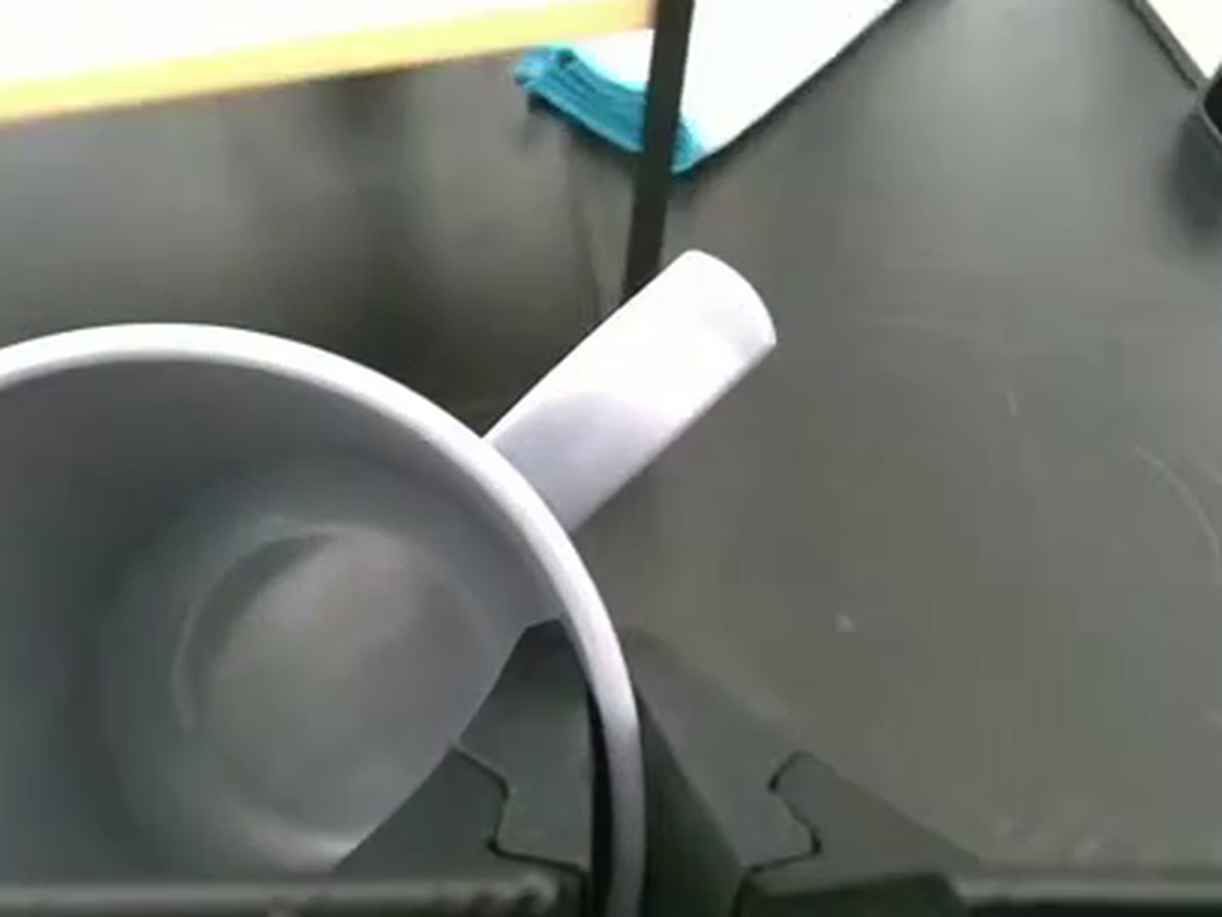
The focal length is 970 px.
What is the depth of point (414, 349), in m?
0.367
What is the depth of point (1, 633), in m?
0.125
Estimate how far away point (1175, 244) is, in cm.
35.8
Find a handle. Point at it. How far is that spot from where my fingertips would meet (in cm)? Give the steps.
Where the fingertips would meet: at (598, 680), depth ≈ 11.0 cm
Handle: at (636, 385), depth ≈ 11.7 cm
Ahead = object depth − fingertip depth = 11.7 − 11.0 = 0.7 cm
Right of the fingertips ≈ 0.5 cm
Down from the fingertips ≈ -3.4 cm
Total distance = √(ahead² + right² + down²) = √(0.7² + 0.5² + (-3.4)²) = 3.5 cm
